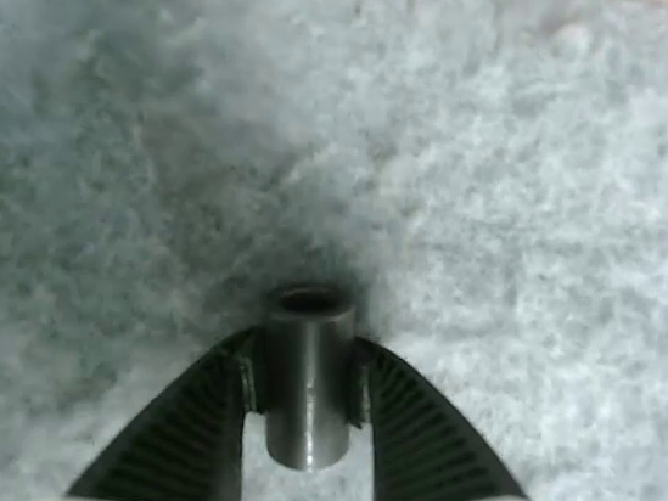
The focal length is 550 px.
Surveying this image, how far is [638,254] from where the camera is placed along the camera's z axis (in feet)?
0.396

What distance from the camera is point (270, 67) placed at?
0.116 m

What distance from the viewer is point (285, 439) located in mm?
110

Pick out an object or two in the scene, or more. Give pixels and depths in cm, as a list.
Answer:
- dark metal sleeve (308, 381): 10.6 cm

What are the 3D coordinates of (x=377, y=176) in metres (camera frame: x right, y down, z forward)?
(0.010, -0.016, 0.119)

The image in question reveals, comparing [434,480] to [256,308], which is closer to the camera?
[434,480]

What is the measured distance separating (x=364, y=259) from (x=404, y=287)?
0.43 inches

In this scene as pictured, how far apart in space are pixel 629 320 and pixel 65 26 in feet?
0.449

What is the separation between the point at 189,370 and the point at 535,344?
74mm

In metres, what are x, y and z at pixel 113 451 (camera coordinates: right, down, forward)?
(-0.034, 0.031, 0.085)

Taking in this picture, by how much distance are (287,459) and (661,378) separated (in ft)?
0.278

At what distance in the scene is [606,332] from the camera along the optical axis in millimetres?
122

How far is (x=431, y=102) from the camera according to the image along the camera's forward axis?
117 mm

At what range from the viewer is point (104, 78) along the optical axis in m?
0.116

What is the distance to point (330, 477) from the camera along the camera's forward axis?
123 mm

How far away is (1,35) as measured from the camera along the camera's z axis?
11.4 cm

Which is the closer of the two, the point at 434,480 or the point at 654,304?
the point at 434,480
